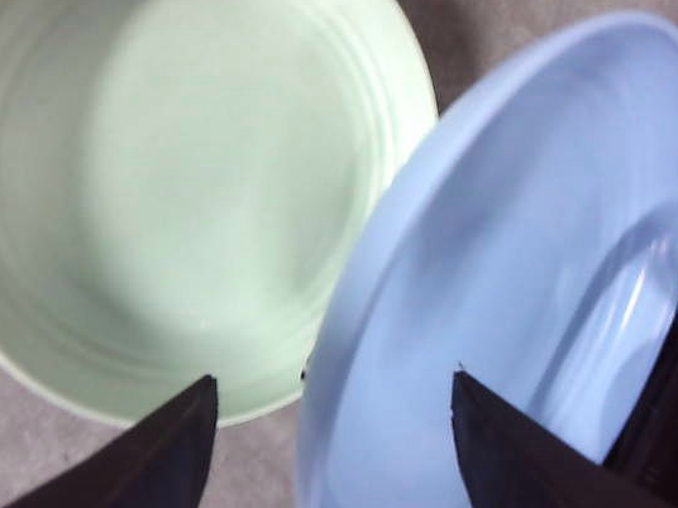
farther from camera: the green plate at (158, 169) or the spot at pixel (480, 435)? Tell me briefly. The green plate at (158, 169), I'd say.
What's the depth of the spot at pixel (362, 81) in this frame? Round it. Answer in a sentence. That's 0.25 metres.
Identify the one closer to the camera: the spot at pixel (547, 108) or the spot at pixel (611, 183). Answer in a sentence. It looks like the spot at pixel (547, 108) is nearer.
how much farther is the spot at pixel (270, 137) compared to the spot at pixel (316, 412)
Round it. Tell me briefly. 0.13 metres, approximately.
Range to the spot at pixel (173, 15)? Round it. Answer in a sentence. I'd say 0.21 metres.
